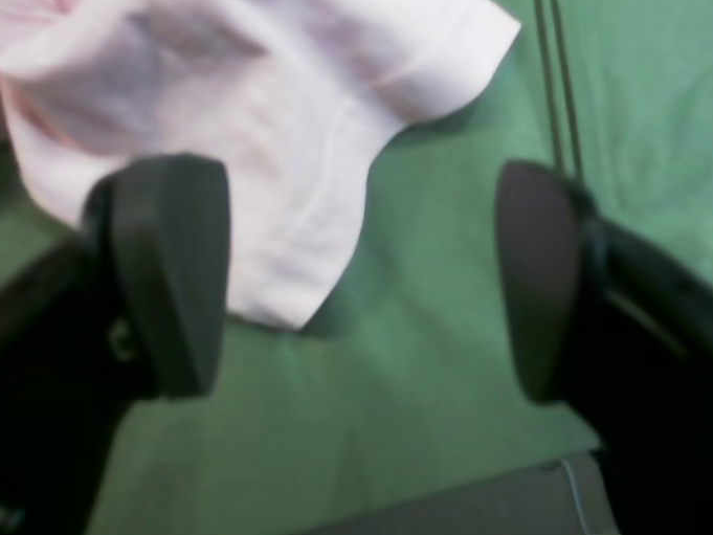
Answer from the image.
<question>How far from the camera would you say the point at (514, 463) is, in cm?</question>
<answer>I'd estimate 22.8 centimeters.</answer>
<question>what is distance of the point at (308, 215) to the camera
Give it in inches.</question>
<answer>I'd estimate 8.4 inches.</answer>
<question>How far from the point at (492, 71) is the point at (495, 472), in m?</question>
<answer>Roughly 0.156 meters in a straight line.</answer>
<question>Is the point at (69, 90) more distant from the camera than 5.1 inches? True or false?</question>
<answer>True.</answer>
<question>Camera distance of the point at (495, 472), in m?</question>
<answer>Roughly 0.228 meters from the viewpoint.</answer>
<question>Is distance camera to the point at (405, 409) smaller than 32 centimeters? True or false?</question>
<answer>True.</answer>
